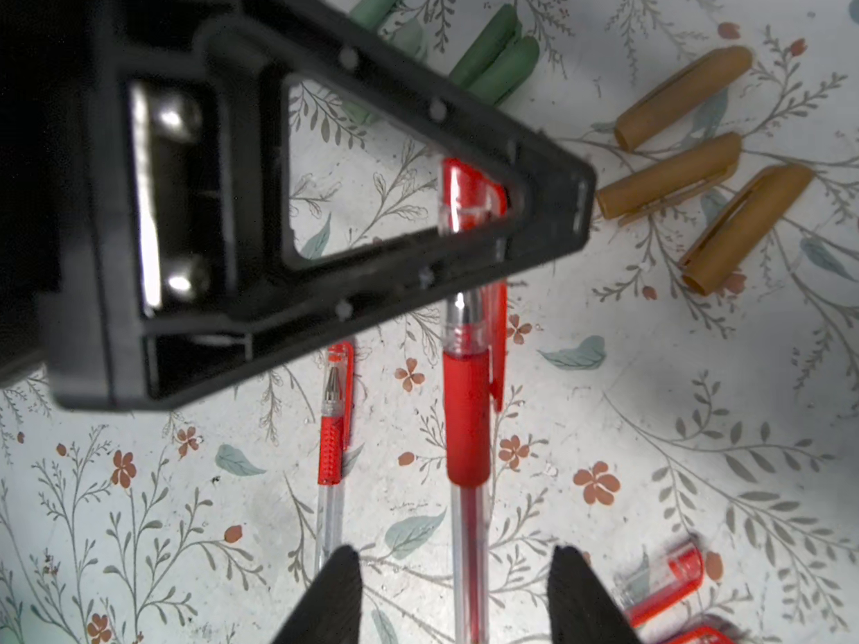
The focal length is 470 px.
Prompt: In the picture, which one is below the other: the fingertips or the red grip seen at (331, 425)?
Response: The fingertips

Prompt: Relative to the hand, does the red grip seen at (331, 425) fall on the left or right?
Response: Left

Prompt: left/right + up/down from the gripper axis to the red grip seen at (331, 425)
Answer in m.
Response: Left 0.062 metres, down 0.055 metres

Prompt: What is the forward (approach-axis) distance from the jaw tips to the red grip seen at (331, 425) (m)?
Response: 0.110 metres

